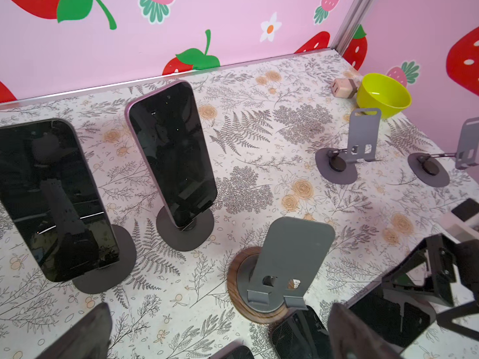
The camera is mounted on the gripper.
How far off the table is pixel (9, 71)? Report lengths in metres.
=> 0.036
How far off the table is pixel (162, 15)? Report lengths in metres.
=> 0.099
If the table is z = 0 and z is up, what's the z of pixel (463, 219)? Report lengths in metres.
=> 0.109
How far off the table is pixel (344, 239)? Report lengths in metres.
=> 0.000
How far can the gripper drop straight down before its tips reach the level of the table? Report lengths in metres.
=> 0.216
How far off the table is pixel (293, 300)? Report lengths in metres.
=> 0.058
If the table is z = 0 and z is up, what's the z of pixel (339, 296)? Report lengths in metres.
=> 0.000
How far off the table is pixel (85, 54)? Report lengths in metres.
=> 0.047
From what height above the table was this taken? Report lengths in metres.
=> 0.322
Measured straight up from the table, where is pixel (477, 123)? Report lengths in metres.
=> 0.102
